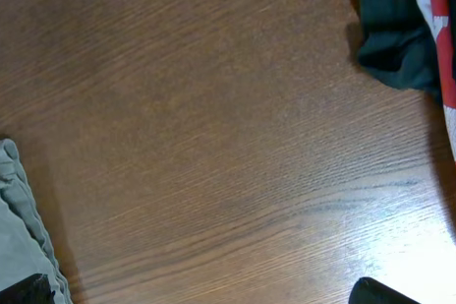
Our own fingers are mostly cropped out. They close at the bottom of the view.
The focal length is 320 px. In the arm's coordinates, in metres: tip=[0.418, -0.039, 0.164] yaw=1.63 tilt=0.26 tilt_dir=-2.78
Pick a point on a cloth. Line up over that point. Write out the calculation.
Cloth: at (396, 55)
Where the gripper would land: (218, 180)
Error right in the image: about 0.125 m
Error up in the image: about 0.096 m
Image right, in the arm's axes = (cos(yaw), sin(yaw)) = (cos(1.63), sin(1.63)) = (-0.059, 0.998)
Image up, in the arm's axes = (-sin(yaw), cos(yaw)) = (-0.998, -0.059)
Move = error right * image right + error up * image up = 0.125 * (-0.059, 0.998) + 0.096 * (-0.998, -0.059) = (-0.103, 0.119) m
Target = tip + move = (0.418, -0.039) + (-0.103, 0.119) = (0.315, 0.080) m
Length of the move = sqrt((-0.103)^2 + 0.119^2) = 0.157 m
Lined up before moving (within 0.02 m)? 0.157 >= 0.02, so no
